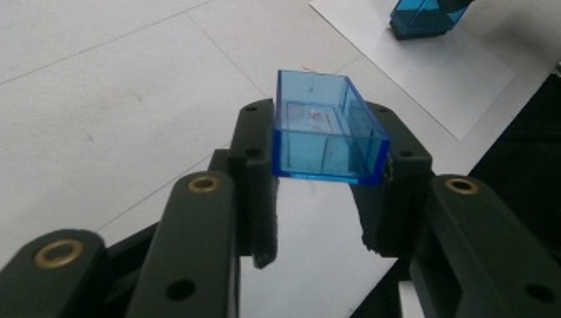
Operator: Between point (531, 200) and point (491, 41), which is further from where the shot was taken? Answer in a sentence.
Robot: As for point (491, 41) and point (531, 200), the farther away is point (491, 41).
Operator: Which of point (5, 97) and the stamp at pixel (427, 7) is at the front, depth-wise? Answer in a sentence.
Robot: Between point (5, 97) and the stamp at pixel (427, 7), the one closer to the camera is point (5, 97).
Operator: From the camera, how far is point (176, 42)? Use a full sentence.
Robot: The distance between the camera and point (176, 42) comes out to 223 mm.
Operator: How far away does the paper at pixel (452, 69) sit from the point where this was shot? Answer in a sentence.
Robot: The estimated depth of the paper at pixel (452, 69) from the camera is 279 mm.
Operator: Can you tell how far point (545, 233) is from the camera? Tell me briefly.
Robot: In camera coordinates, point (545, 233) has a depth of 234 mm.
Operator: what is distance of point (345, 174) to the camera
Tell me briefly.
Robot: Point (345, 174) has a depth from the camera of 89 mm.
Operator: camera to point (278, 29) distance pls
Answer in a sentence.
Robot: The estimated depth of point (278, 29) from the camera is 251 mm.
